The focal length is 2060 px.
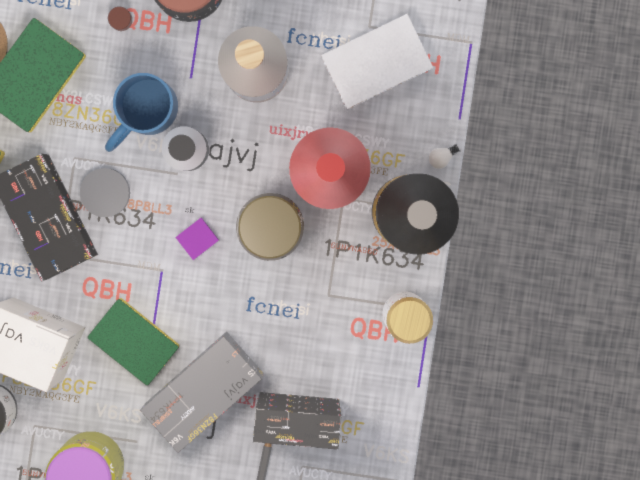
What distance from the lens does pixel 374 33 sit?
7.957 feet

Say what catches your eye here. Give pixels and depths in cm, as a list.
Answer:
- bottle [415, 213]: 214.1 cm

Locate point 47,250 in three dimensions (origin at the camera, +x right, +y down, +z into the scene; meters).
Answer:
(-0.316, 0.012, 2.382)

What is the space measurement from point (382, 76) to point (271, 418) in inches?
17.29

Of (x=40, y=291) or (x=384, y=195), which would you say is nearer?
(x=384, y=195)

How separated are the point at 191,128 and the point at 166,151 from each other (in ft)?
0.13

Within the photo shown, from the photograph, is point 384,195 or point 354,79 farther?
point 354,79

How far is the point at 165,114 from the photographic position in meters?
2.44

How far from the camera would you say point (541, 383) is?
128.63 inches

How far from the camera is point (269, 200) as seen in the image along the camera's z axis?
2.34m

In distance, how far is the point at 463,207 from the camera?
3.26m

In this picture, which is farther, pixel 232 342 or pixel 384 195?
pixel 232 342

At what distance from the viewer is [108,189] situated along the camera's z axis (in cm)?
243.0

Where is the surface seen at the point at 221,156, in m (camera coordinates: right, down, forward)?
(-0.117, -0.099, 2.450)

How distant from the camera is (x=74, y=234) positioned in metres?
2.38

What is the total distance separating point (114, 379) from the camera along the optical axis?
8.056 ft

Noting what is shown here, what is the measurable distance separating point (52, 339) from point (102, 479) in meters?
0.17

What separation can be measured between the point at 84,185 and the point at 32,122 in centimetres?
9.6
